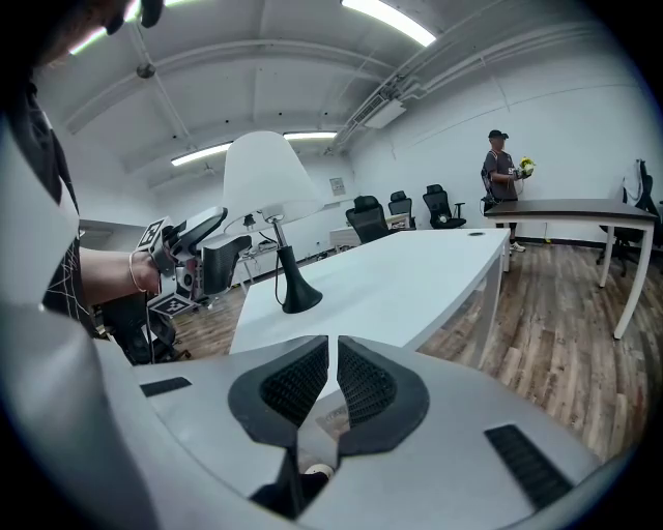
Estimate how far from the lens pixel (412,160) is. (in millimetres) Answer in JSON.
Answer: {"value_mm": 2901}
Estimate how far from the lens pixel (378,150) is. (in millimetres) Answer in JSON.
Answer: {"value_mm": 3544}
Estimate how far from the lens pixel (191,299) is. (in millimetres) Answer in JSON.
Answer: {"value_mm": 200}
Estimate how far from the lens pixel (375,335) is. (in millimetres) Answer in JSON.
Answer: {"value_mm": 197}
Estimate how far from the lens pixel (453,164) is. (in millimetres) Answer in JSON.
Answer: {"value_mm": 2222}
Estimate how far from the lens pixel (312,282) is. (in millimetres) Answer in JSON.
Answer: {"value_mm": 492}
